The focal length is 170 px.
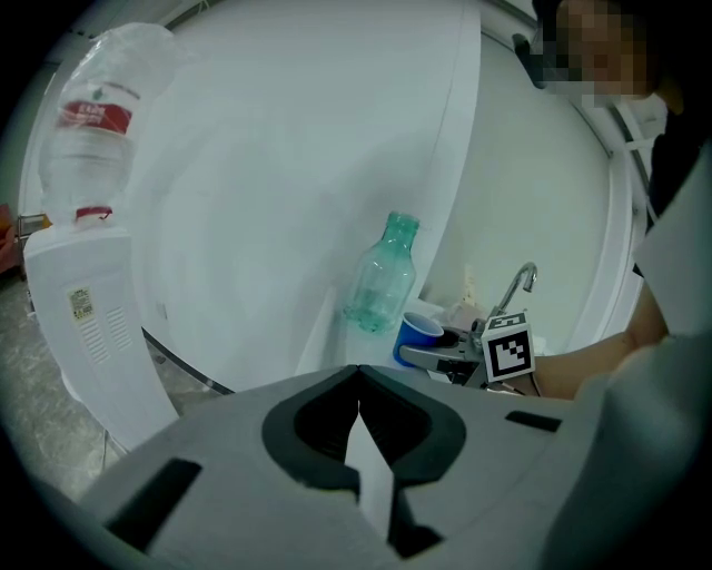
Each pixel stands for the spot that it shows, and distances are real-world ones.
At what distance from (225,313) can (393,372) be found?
0.670 metres

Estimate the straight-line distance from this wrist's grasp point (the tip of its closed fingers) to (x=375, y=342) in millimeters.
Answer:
207

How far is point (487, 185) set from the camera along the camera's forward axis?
1.707 feet

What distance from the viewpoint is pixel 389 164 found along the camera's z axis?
0.386 meters

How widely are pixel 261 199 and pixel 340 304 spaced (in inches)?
15.05

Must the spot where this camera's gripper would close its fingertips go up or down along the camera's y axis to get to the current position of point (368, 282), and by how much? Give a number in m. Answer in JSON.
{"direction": "up", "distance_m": 0.057}

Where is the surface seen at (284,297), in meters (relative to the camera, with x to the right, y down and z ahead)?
(-0.225, 0.043, 0.497)

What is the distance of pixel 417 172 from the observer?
387 millimetres

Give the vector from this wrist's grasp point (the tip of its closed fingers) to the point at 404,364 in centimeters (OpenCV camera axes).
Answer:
(7.1, 8.0, 14.6)

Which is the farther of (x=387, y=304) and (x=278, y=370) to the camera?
(x=278, y=370)

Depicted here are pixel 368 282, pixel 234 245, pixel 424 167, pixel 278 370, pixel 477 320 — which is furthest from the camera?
pixel 278 370

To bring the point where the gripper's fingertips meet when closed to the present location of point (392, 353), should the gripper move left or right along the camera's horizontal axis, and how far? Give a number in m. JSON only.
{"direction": "right", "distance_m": 0.055}

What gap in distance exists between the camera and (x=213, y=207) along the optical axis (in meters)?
0.431

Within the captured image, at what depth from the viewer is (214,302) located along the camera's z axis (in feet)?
1.702

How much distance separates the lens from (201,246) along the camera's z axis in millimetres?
466

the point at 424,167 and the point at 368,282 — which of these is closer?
the point at 368,282

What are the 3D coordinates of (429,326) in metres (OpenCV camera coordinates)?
(0.128, 0.075, 0.274)

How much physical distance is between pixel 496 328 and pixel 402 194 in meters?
0.379

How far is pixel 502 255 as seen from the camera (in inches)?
23.07

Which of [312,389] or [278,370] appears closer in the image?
[312,389]

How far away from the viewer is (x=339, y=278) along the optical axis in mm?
470

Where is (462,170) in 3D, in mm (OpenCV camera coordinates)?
(298, -319, 375)

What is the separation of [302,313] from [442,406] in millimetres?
497

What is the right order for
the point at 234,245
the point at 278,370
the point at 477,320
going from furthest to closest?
the point at 278,370, the point at 234,245, the point at 477,320

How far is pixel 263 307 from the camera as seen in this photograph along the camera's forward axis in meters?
0.510

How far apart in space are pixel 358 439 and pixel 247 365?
67.4 centimetres

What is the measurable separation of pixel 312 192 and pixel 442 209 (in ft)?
1.173
